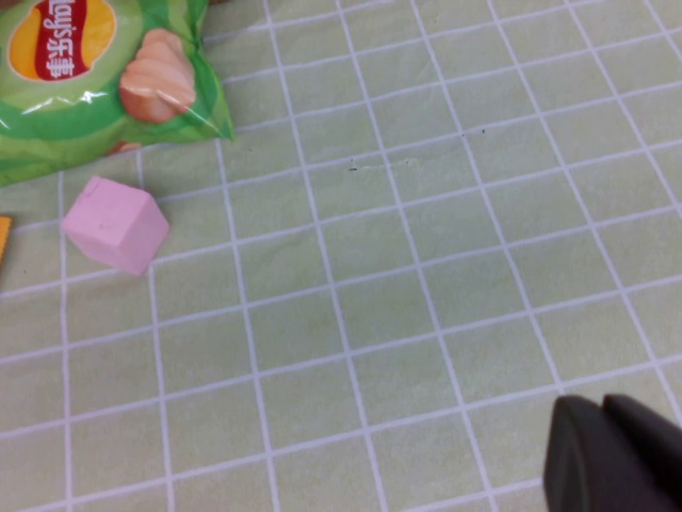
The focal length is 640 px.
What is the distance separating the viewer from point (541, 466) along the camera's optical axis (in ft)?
1.01

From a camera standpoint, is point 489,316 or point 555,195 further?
point 555,195

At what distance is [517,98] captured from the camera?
1.330 feet

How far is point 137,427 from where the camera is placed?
32.7 centimetres

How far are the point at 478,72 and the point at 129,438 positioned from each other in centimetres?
30.1

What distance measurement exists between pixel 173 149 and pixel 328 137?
0.318 ft

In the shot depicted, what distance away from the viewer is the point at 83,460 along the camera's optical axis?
1.052ft

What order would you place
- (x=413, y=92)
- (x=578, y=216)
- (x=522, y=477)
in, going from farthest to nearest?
(x=413, y=92) > (x=578, y=216) > (x=522, y=477)

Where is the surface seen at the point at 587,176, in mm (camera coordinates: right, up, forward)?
(144, 54, 377)

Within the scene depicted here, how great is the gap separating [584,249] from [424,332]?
101 millimetres

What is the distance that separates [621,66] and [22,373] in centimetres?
39.6

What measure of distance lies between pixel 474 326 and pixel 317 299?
8.5 centimetres

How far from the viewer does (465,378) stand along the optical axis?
12.90 inches

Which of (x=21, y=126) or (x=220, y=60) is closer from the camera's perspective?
(x=21, y=126)

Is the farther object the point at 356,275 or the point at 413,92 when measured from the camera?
the point at 413,92

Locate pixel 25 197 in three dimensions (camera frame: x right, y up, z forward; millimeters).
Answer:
(-189, 44, 393)

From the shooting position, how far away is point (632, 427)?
10.1 cm

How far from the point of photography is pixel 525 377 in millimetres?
326

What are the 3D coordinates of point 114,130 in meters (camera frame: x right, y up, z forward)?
(-0.127, 0.079, 0.368)

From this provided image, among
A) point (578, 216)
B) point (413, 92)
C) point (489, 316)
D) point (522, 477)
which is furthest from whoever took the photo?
point (413, 92)

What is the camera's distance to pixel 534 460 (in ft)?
1.01

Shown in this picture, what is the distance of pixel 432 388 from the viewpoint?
0.33m

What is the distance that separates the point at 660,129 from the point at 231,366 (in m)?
0.29
